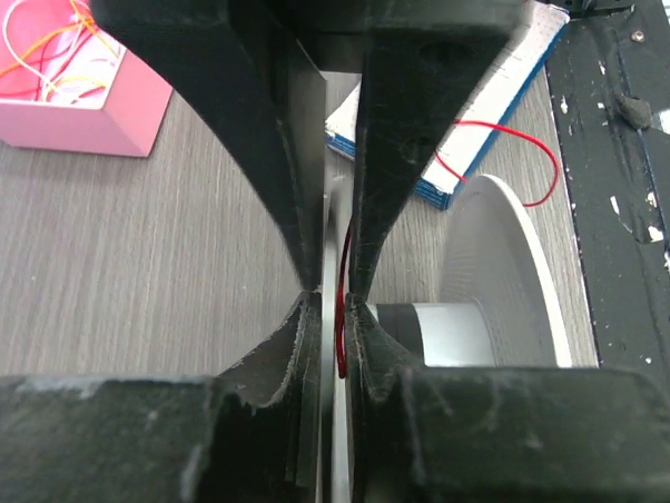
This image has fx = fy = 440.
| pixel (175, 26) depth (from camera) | 6.5cm |
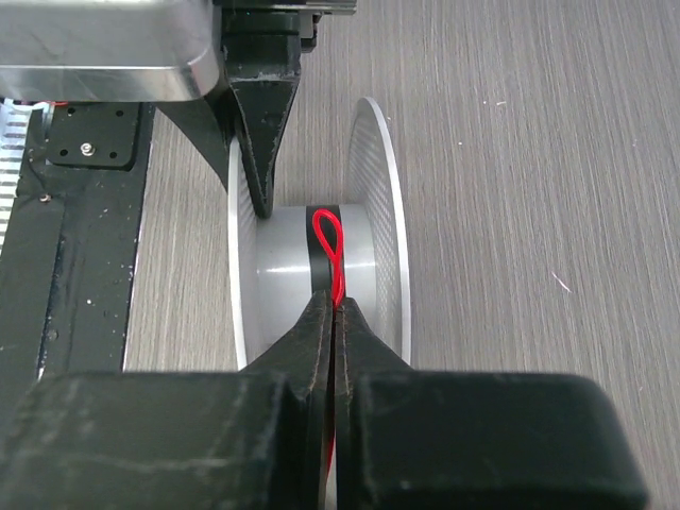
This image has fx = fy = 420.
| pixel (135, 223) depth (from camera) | 34.9cm |
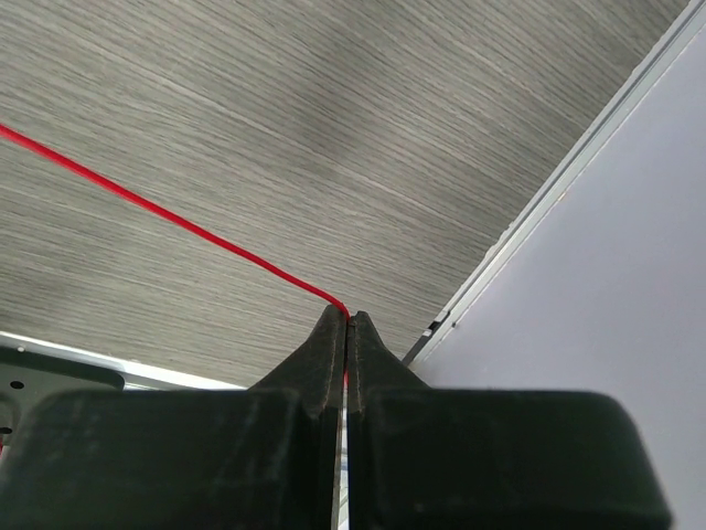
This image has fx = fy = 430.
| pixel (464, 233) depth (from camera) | 24.0cm |
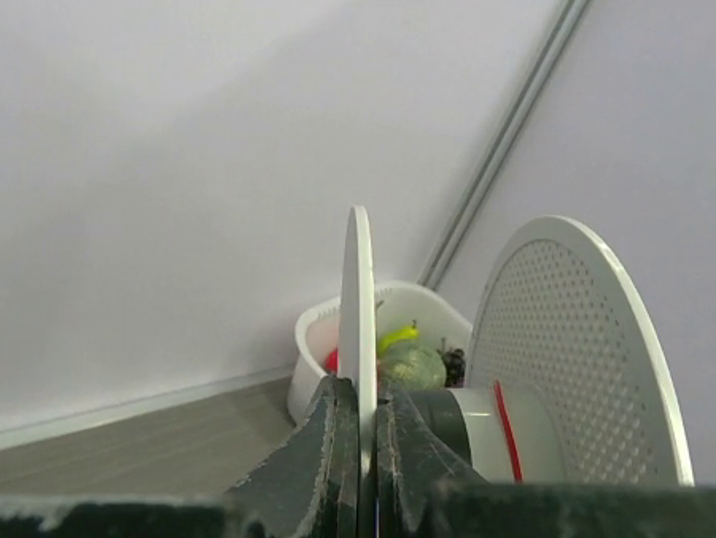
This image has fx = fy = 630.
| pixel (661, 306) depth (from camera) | 83.2cm |
